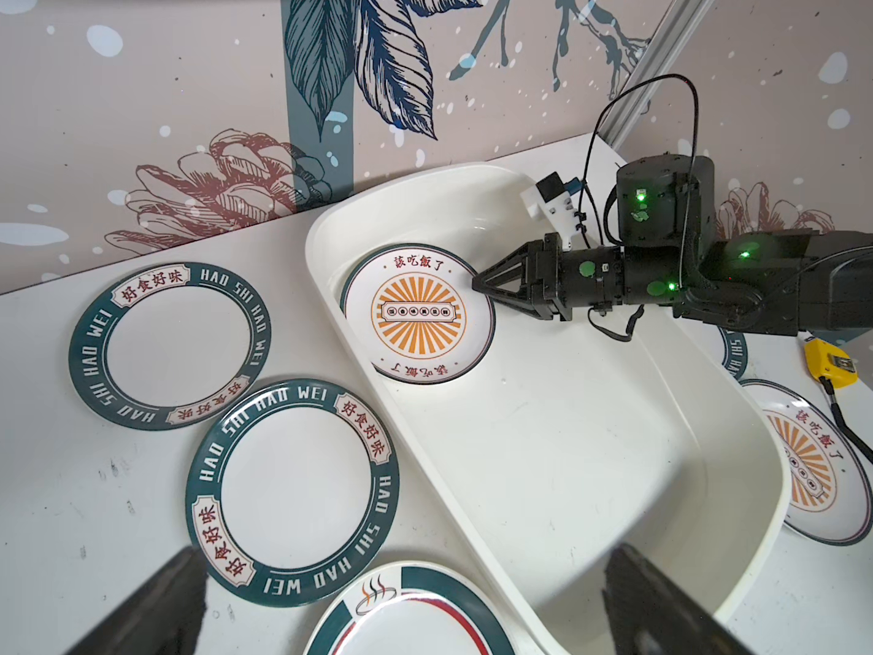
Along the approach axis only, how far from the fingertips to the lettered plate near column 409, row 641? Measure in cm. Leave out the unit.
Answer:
12.5
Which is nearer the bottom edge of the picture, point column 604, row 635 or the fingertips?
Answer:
point column 604, row 635
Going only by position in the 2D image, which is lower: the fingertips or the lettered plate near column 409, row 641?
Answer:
the lettered plate near column 409, row 641
